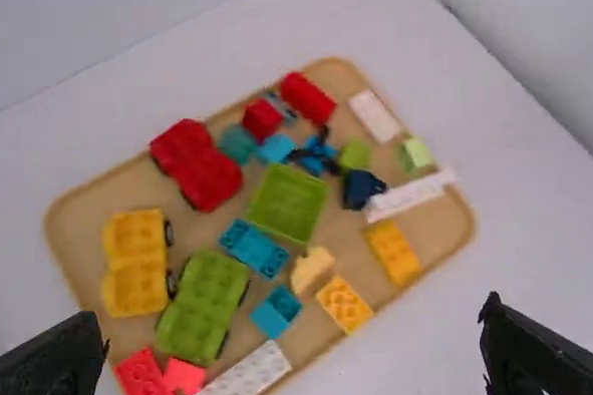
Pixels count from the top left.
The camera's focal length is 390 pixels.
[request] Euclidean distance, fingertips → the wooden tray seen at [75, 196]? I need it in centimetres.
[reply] 37 centimetres
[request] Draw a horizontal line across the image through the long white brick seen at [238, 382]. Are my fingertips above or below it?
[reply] above
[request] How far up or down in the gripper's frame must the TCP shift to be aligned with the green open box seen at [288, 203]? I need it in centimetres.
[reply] 11 centimetres down
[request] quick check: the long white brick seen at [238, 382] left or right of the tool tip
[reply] left
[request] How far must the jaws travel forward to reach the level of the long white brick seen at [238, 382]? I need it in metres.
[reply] 0.16 metres
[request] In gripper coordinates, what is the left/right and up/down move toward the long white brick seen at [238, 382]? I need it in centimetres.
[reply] 5 centimetres left, 23 centimetres down
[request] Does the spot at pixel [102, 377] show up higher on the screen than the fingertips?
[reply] no
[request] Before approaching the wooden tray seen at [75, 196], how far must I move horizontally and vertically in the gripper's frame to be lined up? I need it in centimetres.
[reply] 22 centimetres left, 11 centimetres down
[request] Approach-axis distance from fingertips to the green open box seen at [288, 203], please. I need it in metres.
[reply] 0.27 metres
